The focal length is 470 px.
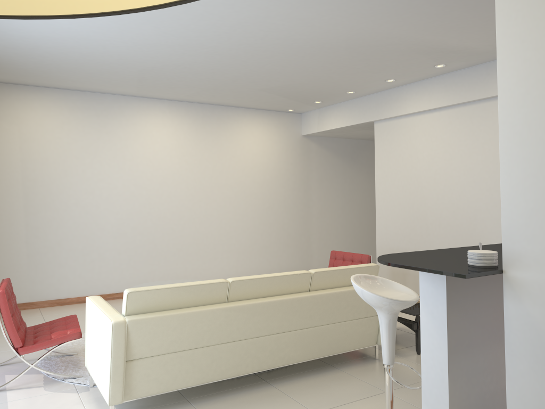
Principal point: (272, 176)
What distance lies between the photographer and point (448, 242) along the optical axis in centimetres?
634

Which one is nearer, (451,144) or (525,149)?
(525,149)

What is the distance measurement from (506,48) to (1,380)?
454 cm

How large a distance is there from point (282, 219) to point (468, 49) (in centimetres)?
469

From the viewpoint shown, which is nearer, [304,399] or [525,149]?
[525,149]

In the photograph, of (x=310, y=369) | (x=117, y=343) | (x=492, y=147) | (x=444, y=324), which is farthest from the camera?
(x=492, y=147)

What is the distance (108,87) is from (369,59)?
12.5 ft

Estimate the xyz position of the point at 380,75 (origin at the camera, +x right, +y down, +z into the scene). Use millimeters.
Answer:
(1459, -1370, 6377)

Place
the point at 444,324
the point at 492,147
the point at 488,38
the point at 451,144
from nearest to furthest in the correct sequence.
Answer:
the point at 444,324, the point at 488,38, the point at 492,147, the point at 451,144

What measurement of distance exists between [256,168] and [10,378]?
5.33 meters

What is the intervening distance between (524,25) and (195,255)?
666cm

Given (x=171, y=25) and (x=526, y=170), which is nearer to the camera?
(x=526, y=170)

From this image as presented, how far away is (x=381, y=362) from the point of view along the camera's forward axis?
4.41 meters

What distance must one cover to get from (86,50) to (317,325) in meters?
3.82

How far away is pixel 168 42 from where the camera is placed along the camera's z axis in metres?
4.97

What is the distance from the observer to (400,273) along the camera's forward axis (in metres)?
7.07

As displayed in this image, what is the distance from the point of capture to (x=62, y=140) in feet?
22.9

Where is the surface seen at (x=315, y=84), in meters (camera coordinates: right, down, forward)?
(0.63, -1.34, 6.86)

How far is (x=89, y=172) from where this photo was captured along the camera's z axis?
282 inches

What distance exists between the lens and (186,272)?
7884mm

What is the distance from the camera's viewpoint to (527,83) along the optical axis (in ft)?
6.90

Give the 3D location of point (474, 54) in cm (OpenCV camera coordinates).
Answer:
(234, -142, 545)

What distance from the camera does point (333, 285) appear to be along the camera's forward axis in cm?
419
